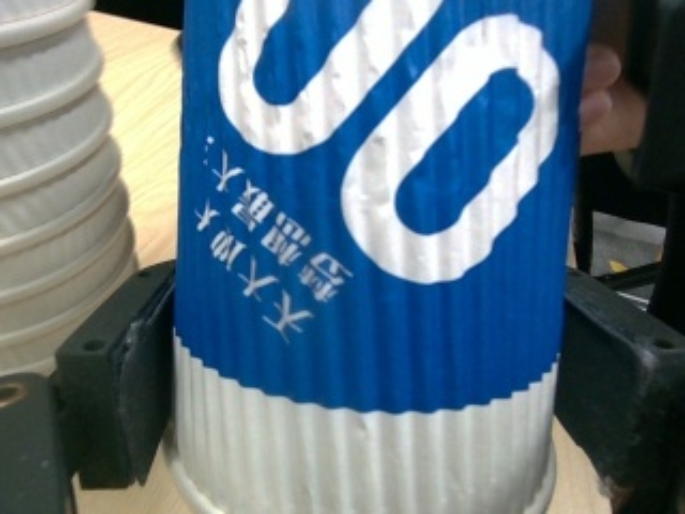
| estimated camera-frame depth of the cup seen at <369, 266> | 5.1 centimetres |
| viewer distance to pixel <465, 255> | 5.2 centimetres |
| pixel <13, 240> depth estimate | 10.2 centimetres |
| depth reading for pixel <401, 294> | 5.1 centimetres |
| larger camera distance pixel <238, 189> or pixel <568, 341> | pixel <568, 341> |
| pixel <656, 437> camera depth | 6.3 centimetres |
